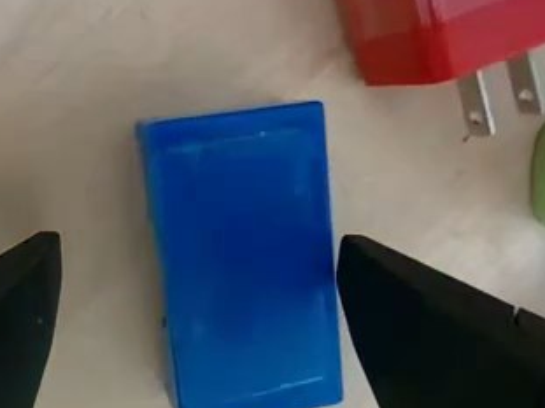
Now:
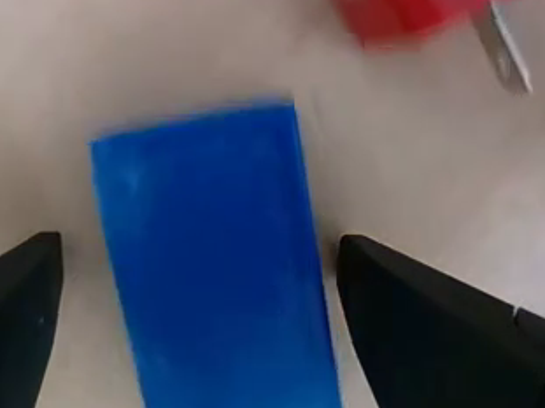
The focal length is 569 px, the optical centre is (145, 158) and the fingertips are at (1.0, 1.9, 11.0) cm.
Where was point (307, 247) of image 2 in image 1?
[322, 238]
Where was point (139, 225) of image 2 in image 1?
[184, 199]
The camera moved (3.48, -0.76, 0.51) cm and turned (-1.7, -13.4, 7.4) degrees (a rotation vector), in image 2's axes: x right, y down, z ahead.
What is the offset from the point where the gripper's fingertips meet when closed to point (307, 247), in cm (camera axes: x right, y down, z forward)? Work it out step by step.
In image 1: (322, 238)
Lens distortion: small
Without the rotation = (322, 238) rotated by (1.7, 13.4, -7.4) degrees = (490, 194)
Parallax in x = 490 − 307 = 183 px
Pixels from centre = 490 − 145 = 345 px
Depth = (focal length × move right − pixels from centre × move ahead) ÷ parallax = (569 × 3.48 − 345 × 0.51) ÷ 183 = (1980.12 − 175.95) ÷ 183 = 1804.17 ÷ 183 = 9.9 cm
Right of the camera = (x − centre x) × depth ÷ focal length = (307 − 145) × 9.9 ÷ 569 = 2.8 cm
Down from the camera = (y − centre y) × depth ÷ focal length = (247 − 158) × 9.9 ÷ 569 = 1.5 cm
Offset = (right, down, depth) − fingertips = (2.8, 1.5, 9.9) − (1.0, 1.9, 11.0) = (1.8, -0.4, -1.1) cm
Between the fingers? yes
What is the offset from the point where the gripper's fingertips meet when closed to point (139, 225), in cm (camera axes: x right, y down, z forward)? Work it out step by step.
In image 1: (184, 199)
Lens distortion: small
Without the rotation = (184, 199) rotated by (1.7, 13.4, -7.4) degrees = (326, 169)
Parallax in x = 326 − 139 = 187 px
Pixels from centre = 326 − 145 = 181 px
Depth = (focal length × move right − pixels from centre × move ahead) ÷ parallax = (569 × 3.48 − 181 × 0.51) ÷ 187 = (1980.12 − 92.31) ÷ 187 = 1887.81 ÷ 187 = 10.1 cm
Right of the camera = (x − centre x) × depth ÷ focal length = (139 − 145) × 10.1 ÷ 569 = -0.1 cm
Down from the camera = (y − centre y) × depth ÷ focal length = (225 − 158) × 10.1 ÷ 569 = 1.2 cm
Offset = (right, down, depth) − fingertips = (-0.1, 1.2, 10.1) − (1.0, 1.9, 11.0) = (-1.1, -0.7, -0.9) cm
Between the fingers? yes
